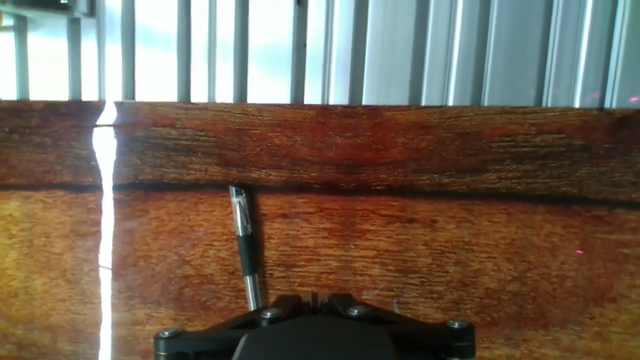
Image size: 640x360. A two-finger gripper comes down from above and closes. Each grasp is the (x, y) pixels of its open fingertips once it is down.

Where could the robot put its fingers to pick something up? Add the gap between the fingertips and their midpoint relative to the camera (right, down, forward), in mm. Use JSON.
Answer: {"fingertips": [[225, 248], [269, 244]], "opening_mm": 32, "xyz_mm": [-54, 50, 323]}

